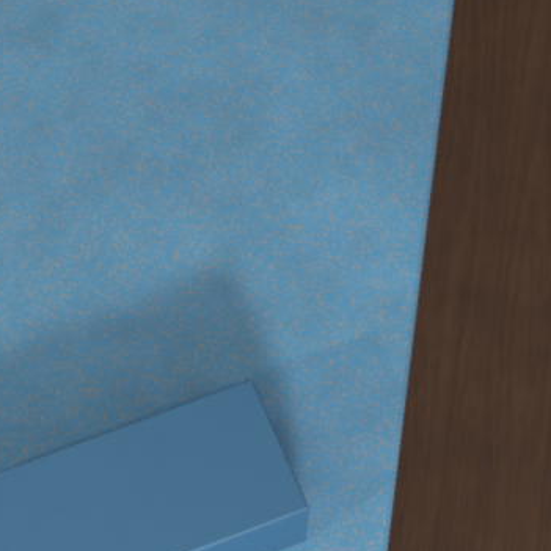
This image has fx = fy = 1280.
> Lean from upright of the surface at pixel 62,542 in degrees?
90 deg
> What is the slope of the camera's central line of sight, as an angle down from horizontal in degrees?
62 deg
